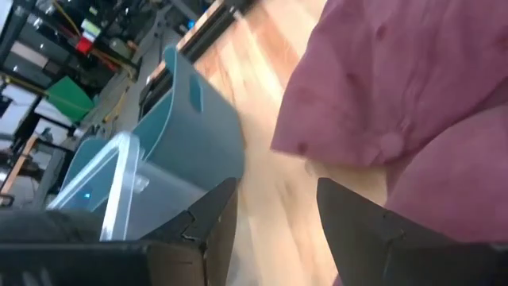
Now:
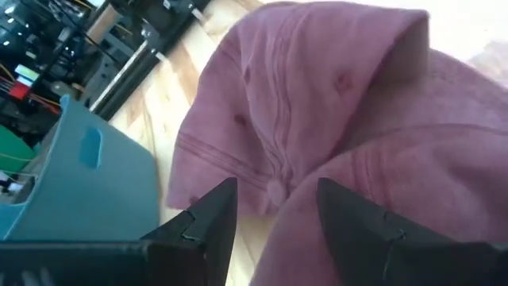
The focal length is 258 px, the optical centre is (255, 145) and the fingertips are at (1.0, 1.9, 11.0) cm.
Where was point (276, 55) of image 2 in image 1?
[429, 12]
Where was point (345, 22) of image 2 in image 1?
out of view
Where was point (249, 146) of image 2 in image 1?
[358, 103]
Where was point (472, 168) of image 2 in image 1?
out of view
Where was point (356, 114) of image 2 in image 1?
out of view
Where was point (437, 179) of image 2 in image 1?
out of view
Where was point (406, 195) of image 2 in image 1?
out of view
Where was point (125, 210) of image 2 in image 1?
[222, 152]
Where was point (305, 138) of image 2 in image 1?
[445, 93]
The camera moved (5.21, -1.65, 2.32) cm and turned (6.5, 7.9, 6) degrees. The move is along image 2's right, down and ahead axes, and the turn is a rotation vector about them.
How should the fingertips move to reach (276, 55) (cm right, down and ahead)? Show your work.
Same point in image 1: (429, 12)
Lens distortion: small
Corrected for the turn = (429, 12) rotated by (-6.5, -7.9, -6) degrees = (363, 42)
Shift in x = 363 - 276 = 87 px
Pixels from centre = 363 - 255 = 108 px
Depth = (focal length * move right - pixels from centre * move ahead) / shift = (258 * 5.21 - 108 * 2.32) / 87 = (1344.18 - 250.56) / 87 = 1093.62 / 87 = 12.6 cm
Right of the camera = (x - centre x) * depth / focal length = (276 - 255) * 12.6 / 258 = 1.0 cm
Down from the camera = (y - centre y) * depth / focal length = (55 - 145) * 12.6 / 258 = -4.4 cm
Offset = (right, down, depth) - fingertips = (1.0, -4.4, 12.6) - (1.0, 1.9, 11.0) = (0.0, -6.3, 1.6) cm
Would closing now pinch that exact spot? no
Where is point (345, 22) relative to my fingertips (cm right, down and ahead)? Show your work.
Same point in image 1: out of view, so can't triangulate
Depth: about 11.2 cm
Right of the camera = (x - centre x) * depth / focal length = (345 - 255) * 11.2 / 258 = 3.9 cm
Down from the camera = (y - centre y) * depth / focal length = (22 - 145) * 11.2 / 258 = -5.3 cm
Offset = (right, down, depth) - fingertips = (3.9, -5.3, 11.2) - (1.0, 1.9, 11.0) = (2.9, -7.2, 0.2) cm
Would closing now pinch that exact spot? no
